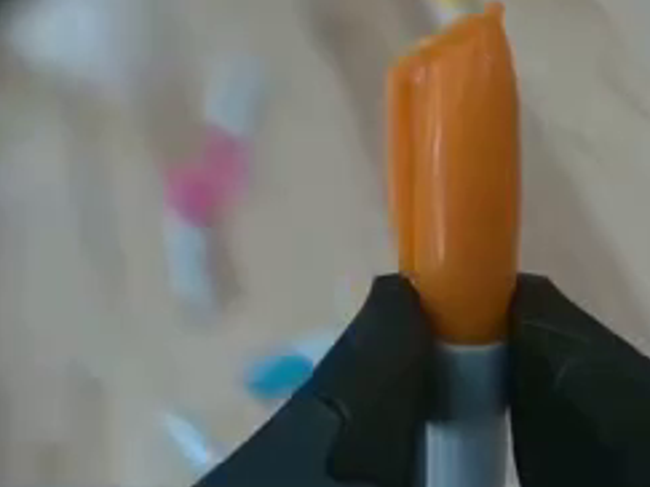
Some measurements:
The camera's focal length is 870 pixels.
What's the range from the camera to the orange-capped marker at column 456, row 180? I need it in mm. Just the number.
94
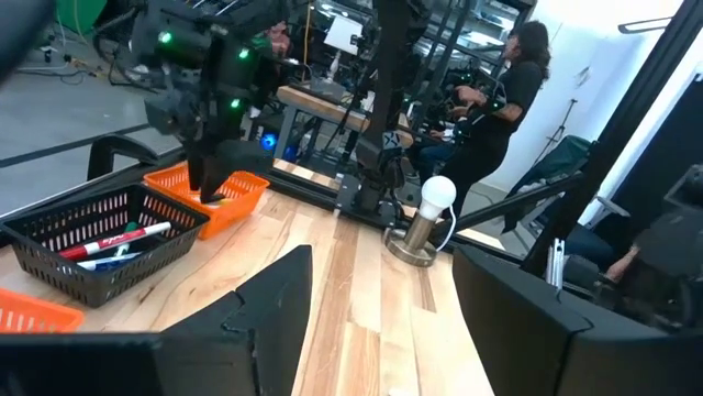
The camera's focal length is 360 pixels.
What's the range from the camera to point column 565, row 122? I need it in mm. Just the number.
3932
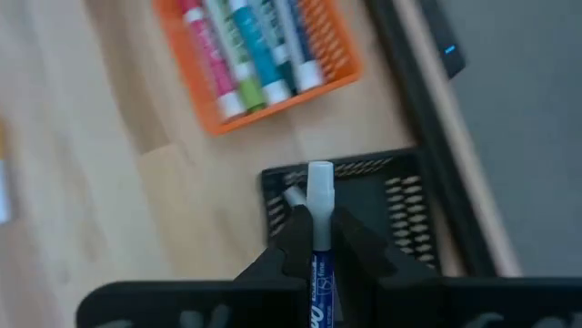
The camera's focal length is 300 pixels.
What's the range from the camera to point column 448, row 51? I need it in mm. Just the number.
635
